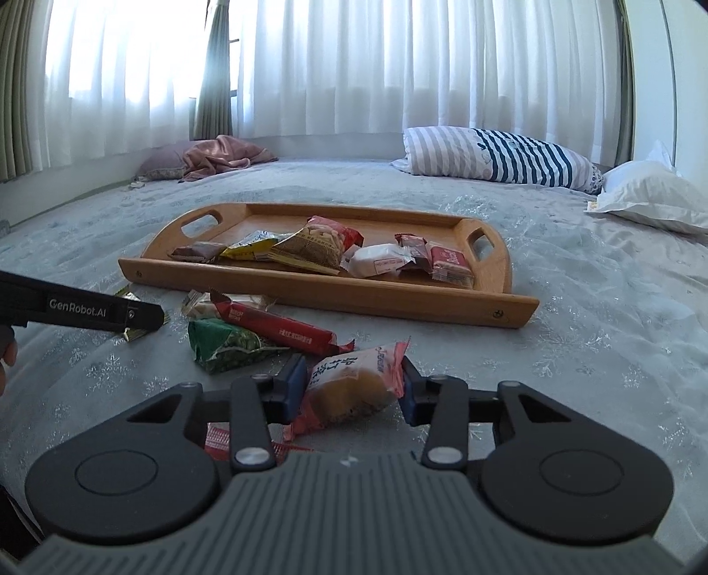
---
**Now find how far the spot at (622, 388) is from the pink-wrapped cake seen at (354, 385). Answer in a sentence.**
My estimate is 18 centimeters.

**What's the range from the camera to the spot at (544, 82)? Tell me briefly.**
129 centimeters.

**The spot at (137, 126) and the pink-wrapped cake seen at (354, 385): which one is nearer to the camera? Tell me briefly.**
Should be the pink-wrapped cake seen at (354, 385).

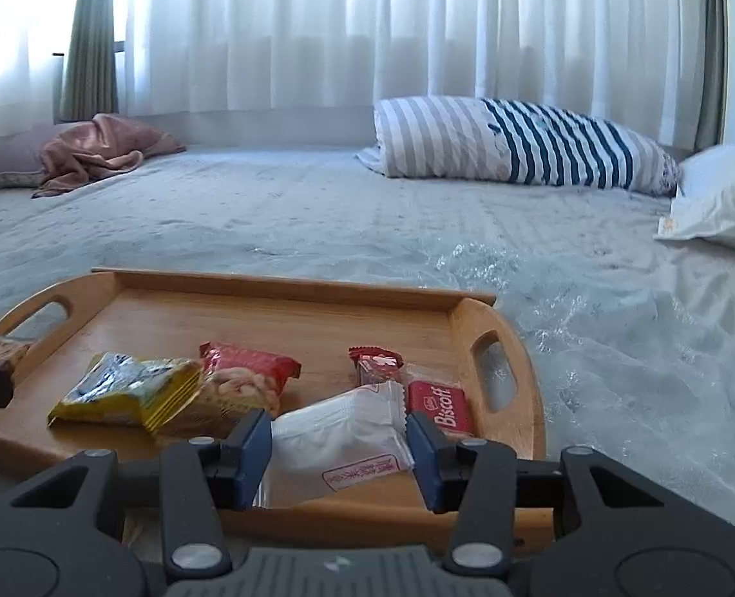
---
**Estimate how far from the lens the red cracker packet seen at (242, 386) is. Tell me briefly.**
Roughly 24 centimeters.

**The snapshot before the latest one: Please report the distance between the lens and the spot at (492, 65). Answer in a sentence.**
It's roughly 132 centimeters from the lens.

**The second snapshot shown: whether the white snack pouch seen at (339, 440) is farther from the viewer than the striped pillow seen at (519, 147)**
no

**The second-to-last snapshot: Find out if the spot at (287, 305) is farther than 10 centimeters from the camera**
yes

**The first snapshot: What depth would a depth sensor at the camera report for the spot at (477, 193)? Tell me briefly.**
About 84 centimeters.

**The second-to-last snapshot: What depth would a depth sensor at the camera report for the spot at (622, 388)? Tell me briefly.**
15 centimeters, roughly.

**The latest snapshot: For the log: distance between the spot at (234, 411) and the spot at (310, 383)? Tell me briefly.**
~8 centimeters

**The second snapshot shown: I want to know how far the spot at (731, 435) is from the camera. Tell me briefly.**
Close to 26 centimeters.

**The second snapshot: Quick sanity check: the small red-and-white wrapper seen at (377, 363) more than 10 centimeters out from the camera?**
yes

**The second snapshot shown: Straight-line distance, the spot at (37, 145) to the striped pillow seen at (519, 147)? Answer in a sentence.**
That's roughly 129 centimeters.

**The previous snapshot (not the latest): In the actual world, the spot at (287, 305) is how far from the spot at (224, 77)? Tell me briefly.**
Roughly 181 centimeters.

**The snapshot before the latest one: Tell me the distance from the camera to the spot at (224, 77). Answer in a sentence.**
It's roughly 148 centimeters from the lens.

